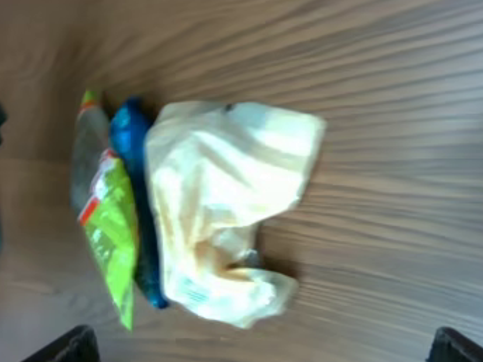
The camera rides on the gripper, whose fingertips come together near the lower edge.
[INFO] required lateral move for the green packet: Left.
[INFO] fingertips to the green packet along approach axis: 25.9 centimeters.
